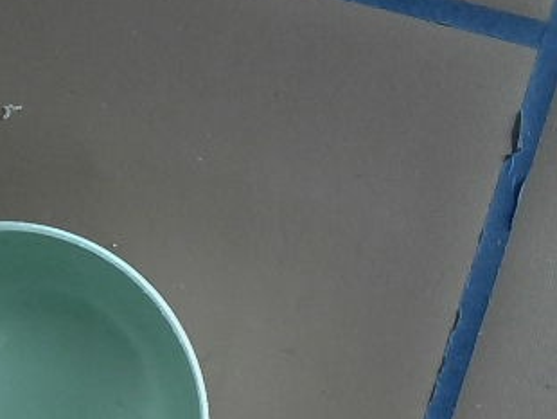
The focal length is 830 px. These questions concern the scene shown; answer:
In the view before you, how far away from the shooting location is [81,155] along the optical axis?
0.319 m

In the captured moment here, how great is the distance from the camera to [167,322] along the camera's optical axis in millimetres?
270

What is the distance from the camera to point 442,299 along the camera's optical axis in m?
0.317

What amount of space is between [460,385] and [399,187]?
7.8 centimetres

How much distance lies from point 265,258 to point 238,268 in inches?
0.44

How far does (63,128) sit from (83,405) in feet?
0.349

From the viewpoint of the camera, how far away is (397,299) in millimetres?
317

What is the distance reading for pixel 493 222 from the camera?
0.317 m

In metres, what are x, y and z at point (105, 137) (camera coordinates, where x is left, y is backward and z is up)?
(0.067, -0.319, 0.028)

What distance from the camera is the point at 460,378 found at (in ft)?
1.039

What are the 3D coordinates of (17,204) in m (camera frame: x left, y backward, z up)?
(0.102, -0.320, 0.002)

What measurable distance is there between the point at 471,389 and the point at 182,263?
0.120 m

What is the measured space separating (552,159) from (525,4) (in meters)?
0.057

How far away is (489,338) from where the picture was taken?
31.7 cm

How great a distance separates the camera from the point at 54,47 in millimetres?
319

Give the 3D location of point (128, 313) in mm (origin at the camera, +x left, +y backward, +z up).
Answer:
(53, -291, -37)

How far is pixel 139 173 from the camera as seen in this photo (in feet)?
1.046

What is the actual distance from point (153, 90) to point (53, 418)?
0.130 meters
